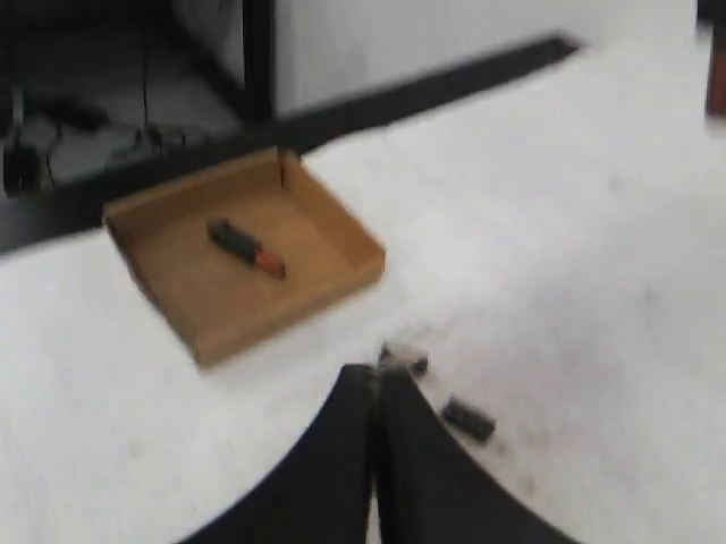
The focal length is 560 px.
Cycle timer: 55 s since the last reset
Operator: Can you tell me which is farther away, the spot at pixel (58, 321) or the spot at pixel (466, 178)?
Robot: the spot at pixel (466, 178)
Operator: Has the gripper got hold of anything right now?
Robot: It doesn't look like it's holding anything.
Operator: Depth ordering question: the spot at pixel (175, 24) in front of the point at (469, 421) relative to the camera? Write 1 for yes and 0 for no.
Robot: 0
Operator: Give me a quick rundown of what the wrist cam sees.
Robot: A shallow brown open-topped box sits on a white surface, with a dark object with a reddish end inside it. A couple of small dark items lie on the surface near the dark gripper at the bottom of the frame. The image is fairly blurry, and a dark bar runs behind the box.
Operator: Please report the distance between the lens and the spot at pixel (396, 69).
Robot: 1091 millimetres
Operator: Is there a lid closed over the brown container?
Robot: No, its top is open.
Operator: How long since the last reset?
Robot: 55 s
Operator: Depth of the box at (296, 312) from the viewer?
Robot: 394 millimetres
